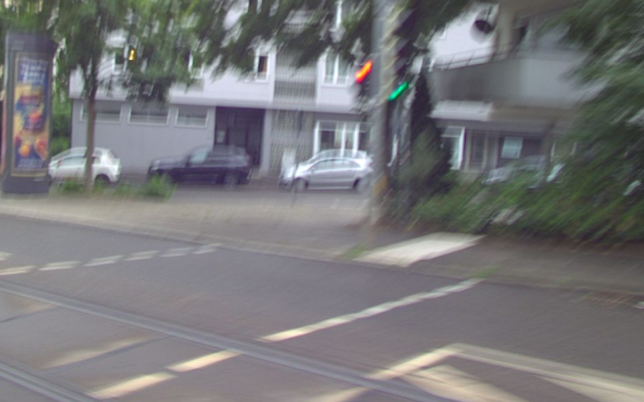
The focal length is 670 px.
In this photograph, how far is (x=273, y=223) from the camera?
50.8 feet

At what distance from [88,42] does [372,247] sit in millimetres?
12737

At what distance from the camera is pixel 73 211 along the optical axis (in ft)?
53.9

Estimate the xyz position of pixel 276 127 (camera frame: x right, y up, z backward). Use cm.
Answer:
(-240, 370, -3456)

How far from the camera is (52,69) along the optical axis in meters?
19.3

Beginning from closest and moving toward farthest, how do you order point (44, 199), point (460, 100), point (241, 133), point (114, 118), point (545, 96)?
1. point (545, 96)
2. point (460, 100)
3. point (44, 199)
4. point (114, 118)
5. point (241, 133)

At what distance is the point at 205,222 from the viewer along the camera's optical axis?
14.9 meters

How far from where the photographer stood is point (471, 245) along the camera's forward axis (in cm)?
1150

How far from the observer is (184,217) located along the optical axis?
15977mm

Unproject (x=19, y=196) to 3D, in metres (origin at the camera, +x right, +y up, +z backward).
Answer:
(-8.97, 0.10, -19.02)

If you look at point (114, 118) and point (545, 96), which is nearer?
point (545, 96)

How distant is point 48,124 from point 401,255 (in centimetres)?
1338

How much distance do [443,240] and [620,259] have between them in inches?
113

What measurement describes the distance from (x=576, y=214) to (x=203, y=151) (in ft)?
66.9

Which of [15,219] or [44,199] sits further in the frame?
[44,199]

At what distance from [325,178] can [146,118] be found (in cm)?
998

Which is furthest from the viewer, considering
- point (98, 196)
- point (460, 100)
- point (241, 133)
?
point (241, 133)

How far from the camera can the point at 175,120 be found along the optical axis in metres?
33.3

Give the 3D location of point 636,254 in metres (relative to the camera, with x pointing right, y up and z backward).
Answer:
(4.39, -0.70, -10.33)

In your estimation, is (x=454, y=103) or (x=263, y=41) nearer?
(x=263, y=41)

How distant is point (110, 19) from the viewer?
20.2 m

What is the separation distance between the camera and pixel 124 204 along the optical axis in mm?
19602

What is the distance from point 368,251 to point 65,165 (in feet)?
68.3
